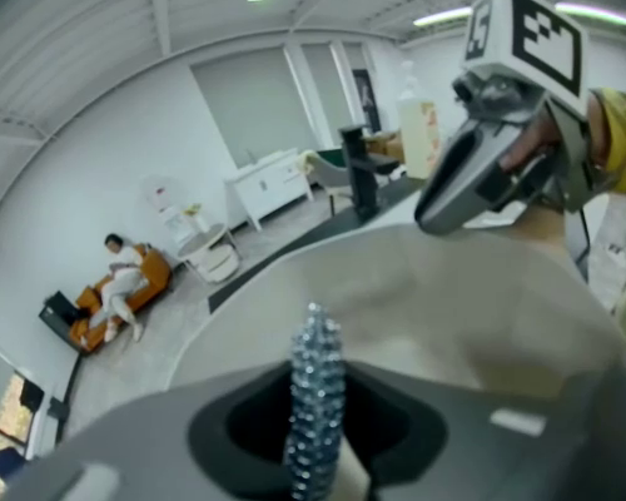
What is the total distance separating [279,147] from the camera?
288.2cm

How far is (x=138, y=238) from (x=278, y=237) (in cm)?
203.7

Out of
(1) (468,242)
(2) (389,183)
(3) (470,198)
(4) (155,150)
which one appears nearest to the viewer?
(3) (470,198)

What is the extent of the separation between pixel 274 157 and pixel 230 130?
78.8cm

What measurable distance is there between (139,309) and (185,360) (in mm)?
3077

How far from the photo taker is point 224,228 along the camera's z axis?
5.793 feet

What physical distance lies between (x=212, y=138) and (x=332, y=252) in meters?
2.955

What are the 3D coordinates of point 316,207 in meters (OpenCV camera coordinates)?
(0.044, -0.610, 2.625)

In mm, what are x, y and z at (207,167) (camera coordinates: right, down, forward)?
(-1465, -1189, 2347)

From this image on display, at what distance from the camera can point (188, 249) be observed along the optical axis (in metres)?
1.631

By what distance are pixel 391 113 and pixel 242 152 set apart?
131.80 inches

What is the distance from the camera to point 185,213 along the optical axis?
1.733 m

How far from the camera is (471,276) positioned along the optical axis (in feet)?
0.440

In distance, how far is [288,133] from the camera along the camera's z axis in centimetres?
287.8

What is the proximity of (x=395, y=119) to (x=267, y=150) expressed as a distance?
119.04 inches

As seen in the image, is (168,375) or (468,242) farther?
(168,375)

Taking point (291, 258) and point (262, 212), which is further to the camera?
point (262, 212)

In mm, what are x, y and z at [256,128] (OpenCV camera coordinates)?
(-856, -1879, 2578)

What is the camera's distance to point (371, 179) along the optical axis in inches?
14.60

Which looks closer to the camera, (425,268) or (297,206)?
(425,268)

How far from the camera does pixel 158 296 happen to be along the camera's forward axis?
2074 mm

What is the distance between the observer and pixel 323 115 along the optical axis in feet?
9.735

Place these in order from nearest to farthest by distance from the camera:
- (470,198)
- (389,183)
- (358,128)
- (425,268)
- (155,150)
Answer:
(470,198)
(425,268)
(358,128)
(389,183)
(155,150)
